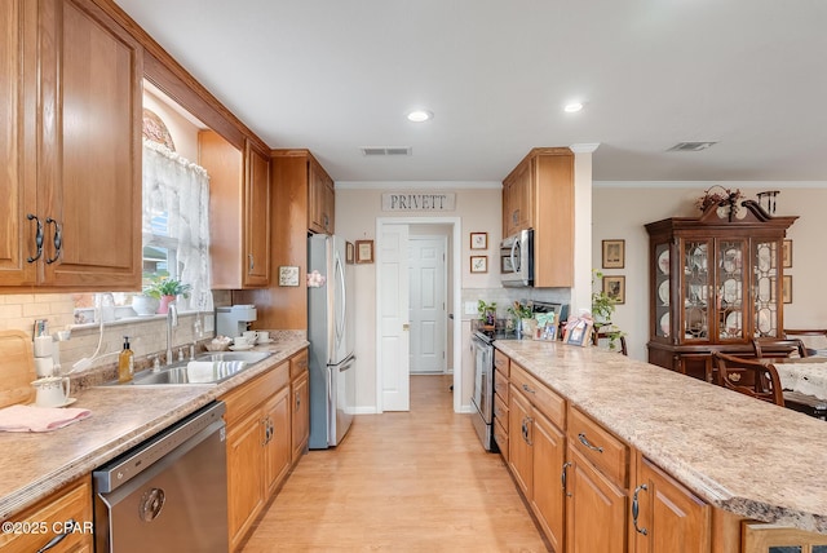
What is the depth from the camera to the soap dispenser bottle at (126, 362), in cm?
186.7
